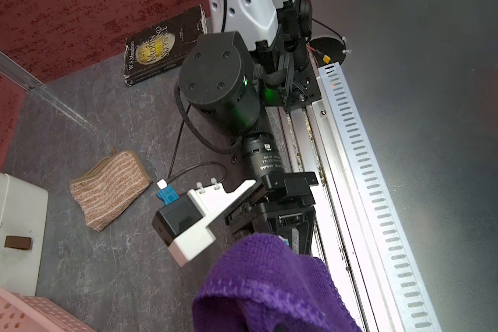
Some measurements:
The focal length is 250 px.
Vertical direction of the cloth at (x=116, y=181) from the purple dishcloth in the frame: up
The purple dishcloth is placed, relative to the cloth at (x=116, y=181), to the right in this shot.
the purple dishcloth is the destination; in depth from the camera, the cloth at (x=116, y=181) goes closer
